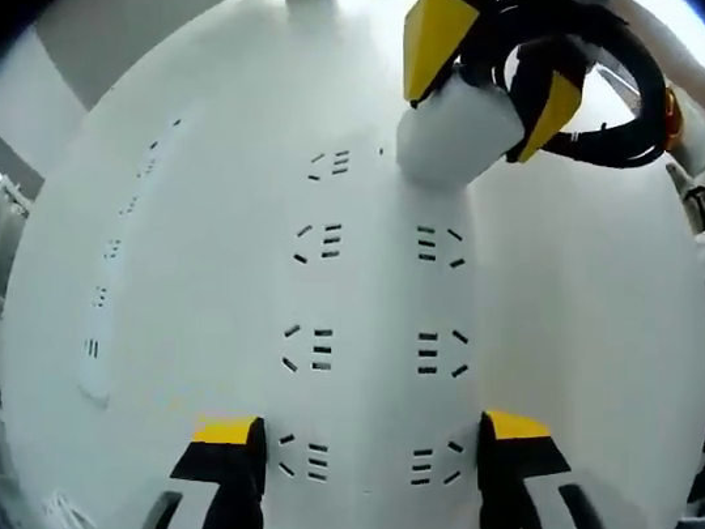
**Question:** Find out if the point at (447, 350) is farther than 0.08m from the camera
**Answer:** yep

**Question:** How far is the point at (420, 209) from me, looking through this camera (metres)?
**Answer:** 0.12m

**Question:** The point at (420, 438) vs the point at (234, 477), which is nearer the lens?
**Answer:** the point at (234, 477)

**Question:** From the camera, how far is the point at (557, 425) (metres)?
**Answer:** 0.10m

